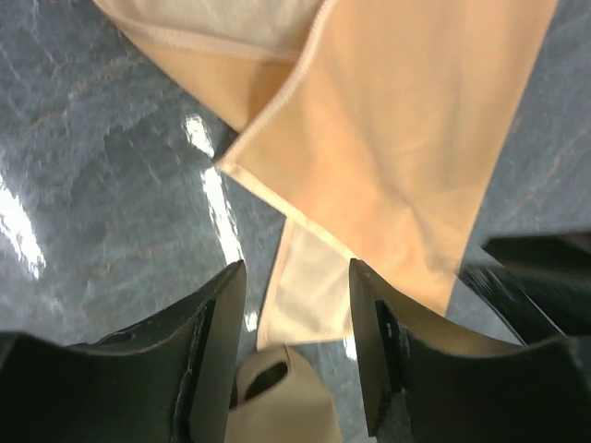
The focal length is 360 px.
### So how far away from us is the point at (183,425) in this picture (centimeters)?
7.3

### Does the point at (365,23) appear deeper in the image than the point at (286,265)? Answer yes or no.
no

### If I'm looking through this camera, how far away is the point at (124,268) (centimeters)?
20.1

